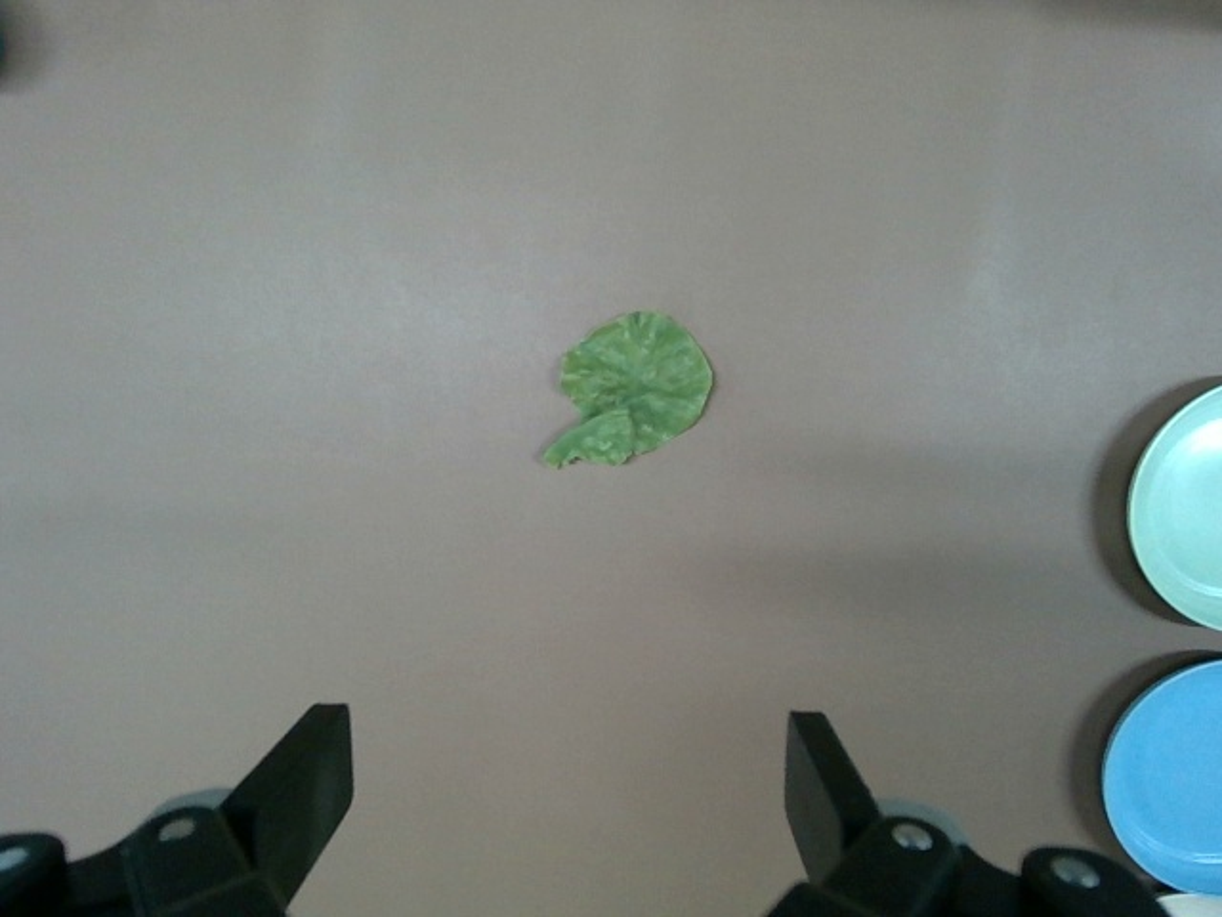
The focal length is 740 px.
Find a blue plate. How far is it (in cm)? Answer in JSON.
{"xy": [1165, 774], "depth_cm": 59.2}
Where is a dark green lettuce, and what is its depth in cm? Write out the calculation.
Position in the image: (640, 388)
Edge pixels: (590, 336), (648, 452)
Size in the image = sqrt((648 - 590)**2 + (452 - 336)**2) = 130 px
Actual size ~ 10.2 cm
Depth = focal length * actual size / size in the image = 740 * 10.2 / 130 = 58.1 cm
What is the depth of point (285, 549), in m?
0.614
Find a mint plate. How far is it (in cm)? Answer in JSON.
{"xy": [1184, 505], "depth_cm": 56.1}
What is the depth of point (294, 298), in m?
0.592
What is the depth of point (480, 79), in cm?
56.8
